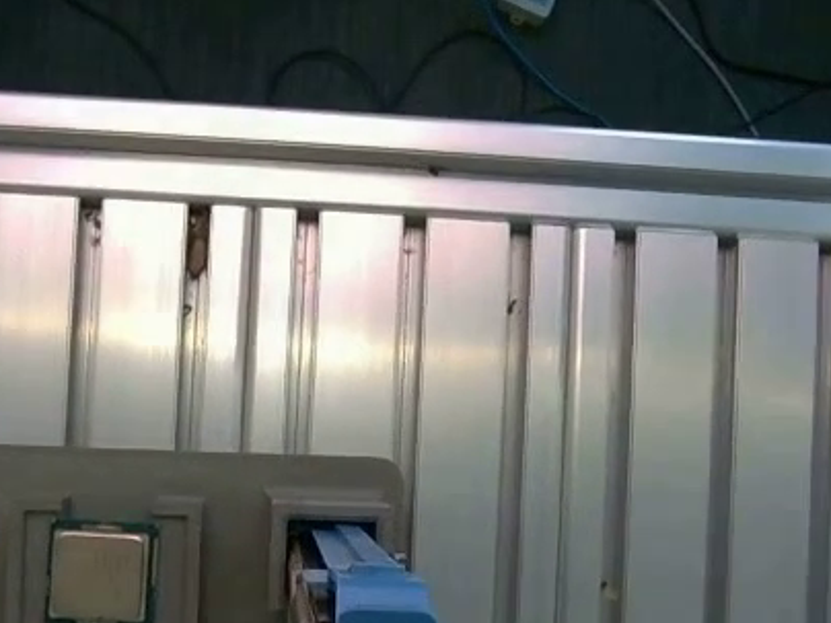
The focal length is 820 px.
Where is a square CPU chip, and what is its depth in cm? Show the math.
Location: (103, 564)
Edge pixels: (51, 571), (151, 578)
Apparent size = √((151 - 51)² + (578 - 571)²) = 100 px
Actual size ≈ 3.4 cm
Distance from the camera = focal length × actual size / apparent size = 820 × 3.4 / 100 = 27.9 cm
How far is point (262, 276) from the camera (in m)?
0.30
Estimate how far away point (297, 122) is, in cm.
30.0
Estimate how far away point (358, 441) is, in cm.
29.9
